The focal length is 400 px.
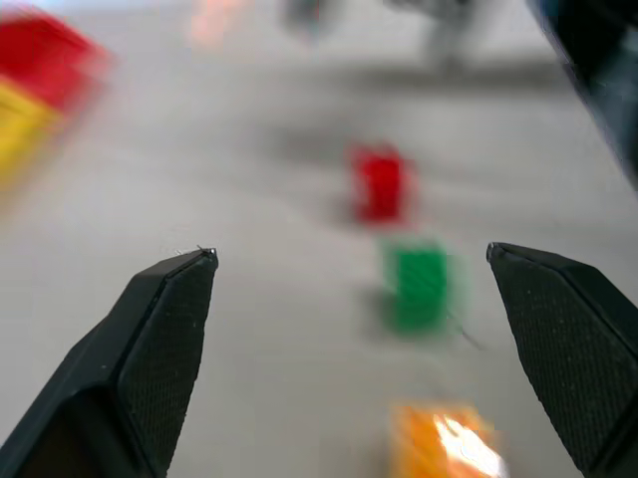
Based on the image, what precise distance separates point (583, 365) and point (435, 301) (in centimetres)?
11.5

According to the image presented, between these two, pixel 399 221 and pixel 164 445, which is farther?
pixel 399 221

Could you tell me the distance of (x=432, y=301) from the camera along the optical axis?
0.182 m

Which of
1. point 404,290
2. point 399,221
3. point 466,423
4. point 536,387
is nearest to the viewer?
point 536,387

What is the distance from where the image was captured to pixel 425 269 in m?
0.192

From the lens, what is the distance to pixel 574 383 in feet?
0.228

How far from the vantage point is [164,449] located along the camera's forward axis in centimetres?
6.8

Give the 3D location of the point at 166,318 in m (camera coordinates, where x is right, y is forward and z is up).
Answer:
(-0.027, 0.070, -0.014)

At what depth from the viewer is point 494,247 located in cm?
10.2

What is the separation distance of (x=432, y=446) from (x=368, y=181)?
0.148m

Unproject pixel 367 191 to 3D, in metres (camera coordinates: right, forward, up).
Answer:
(0.030, 0.241, 0.030)

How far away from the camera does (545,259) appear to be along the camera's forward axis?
82 mm

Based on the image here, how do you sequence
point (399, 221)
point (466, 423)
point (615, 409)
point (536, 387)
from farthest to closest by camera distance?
point (399, 221), point (466, 423), point (536, 387), point (615, 409)

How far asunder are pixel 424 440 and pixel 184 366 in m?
0.102

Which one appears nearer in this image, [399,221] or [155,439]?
[155,439]

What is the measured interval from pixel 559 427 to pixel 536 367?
0.039 ft

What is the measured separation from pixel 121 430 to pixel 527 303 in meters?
0.081

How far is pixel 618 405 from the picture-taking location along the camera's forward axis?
60 millimetres

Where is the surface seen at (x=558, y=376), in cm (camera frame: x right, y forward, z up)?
(4.6, 7.4, -2.6)

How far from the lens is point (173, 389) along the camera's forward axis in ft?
0.238

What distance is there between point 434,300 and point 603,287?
11.3 cm

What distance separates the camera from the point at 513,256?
9.2cm

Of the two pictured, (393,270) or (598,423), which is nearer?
(598,423)
